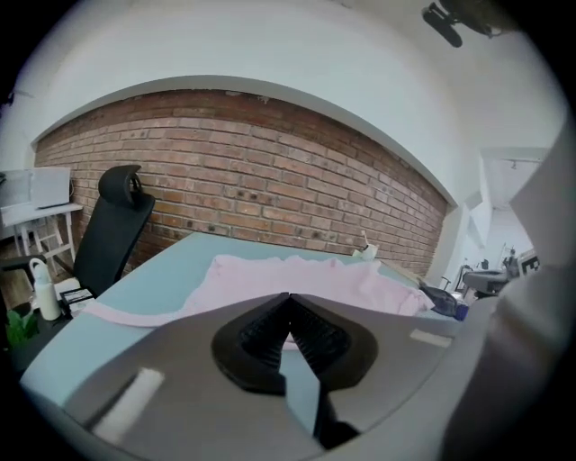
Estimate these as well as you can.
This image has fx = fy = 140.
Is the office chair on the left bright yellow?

No, the office chair on the left is black.

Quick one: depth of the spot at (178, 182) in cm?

Around 50.4 centimeters.

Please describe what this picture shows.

A gripper-mounted camera looks across a table with a piece of pink fabric spread on it, in a room with a brick wall and an office chair.

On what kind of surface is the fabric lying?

A pale blue-green tabletop

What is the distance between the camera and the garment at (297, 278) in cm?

Around 35.5 centimeters.

